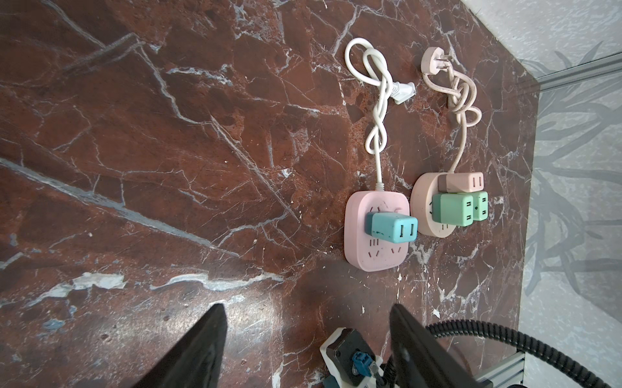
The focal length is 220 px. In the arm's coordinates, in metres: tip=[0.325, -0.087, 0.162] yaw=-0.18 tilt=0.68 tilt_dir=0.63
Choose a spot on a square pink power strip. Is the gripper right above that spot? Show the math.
Square pink power strip: at (374, 250)
Going straight down, the gripper lands at: (235, 246)
Offset right in the picture ≈ 0.166 m
Offset up in the picture ≈ -0.018 m
Picture right, in the arm's axes = (cos(yaw), sin(yaw)) = (cos(-0.18), sin(-0.18)) = (0.984, -0.179)
Picture up, in the arm's axes = (-sin(yaw), cos(yaw)) = (0.179, 0.984)
Move = offset right × picture right + offset up × picture up = 0.166 × (0.984, -0.179) + (-0.018) × (0.179, 0.984) = (0.160, -0.047) m
Goal = tip + move = (0.325, -0.087) + (0.160, -0.047) = (0.485, -0.134) m
Distance to move = √(0.160² + (-0.047)²) = 0.167 m
Lined up (within 0.02 m)? 0.167 ≥ 0.02, so no
